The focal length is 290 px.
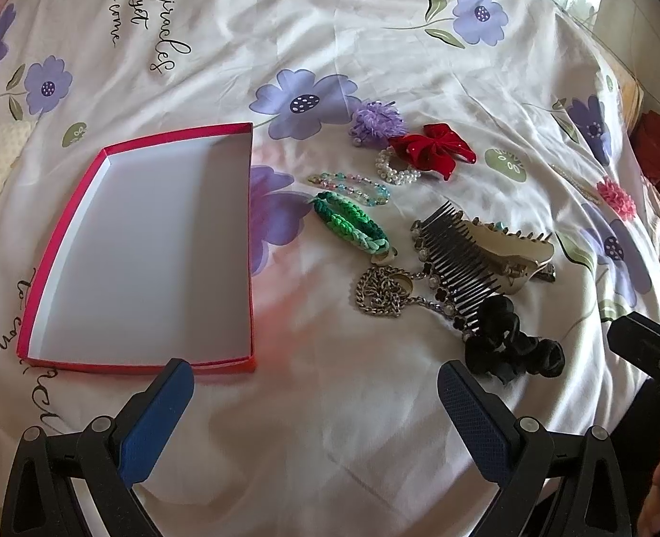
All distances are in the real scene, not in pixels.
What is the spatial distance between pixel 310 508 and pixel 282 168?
1.050 feet

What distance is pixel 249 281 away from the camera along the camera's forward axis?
0.199 m

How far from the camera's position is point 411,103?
381 millimetres

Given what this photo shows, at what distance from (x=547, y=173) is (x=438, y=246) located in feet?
0.860

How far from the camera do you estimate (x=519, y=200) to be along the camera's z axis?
11.60 inches

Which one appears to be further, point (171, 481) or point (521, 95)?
point (521, 95)

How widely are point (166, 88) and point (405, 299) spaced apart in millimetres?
465

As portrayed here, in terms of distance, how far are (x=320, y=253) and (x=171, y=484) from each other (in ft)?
0.669

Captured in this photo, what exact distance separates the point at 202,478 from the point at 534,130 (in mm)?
671

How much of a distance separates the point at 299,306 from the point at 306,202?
4.28 inches

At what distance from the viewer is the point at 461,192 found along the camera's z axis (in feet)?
0.958

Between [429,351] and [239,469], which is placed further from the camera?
[429,351]

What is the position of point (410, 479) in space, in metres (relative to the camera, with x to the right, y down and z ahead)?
(0.047, 0.118, 0.130)

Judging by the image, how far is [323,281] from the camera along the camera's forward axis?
0.750ft

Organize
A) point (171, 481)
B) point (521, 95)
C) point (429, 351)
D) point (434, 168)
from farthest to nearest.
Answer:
point (521, 95), point (434, 168), point (429, 351), point (171, 481)

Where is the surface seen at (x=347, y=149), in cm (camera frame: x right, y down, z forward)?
(2.2, -14.3, 33.2)

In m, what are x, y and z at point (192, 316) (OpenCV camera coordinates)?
(-0.101, 0.035, 0.198)

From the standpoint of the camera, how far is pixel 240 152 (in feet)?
1.032

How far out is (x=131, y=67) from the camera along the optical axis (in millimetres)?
337

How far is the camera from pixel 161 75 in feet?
1.158

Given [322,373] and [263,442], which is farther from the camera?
[322,373]

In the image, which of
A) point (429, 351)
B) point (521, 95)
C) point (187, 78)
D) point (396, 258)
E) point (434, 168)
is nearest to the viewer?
point (429, 351)

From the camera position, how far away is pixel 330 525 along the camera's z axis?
11.6 cm
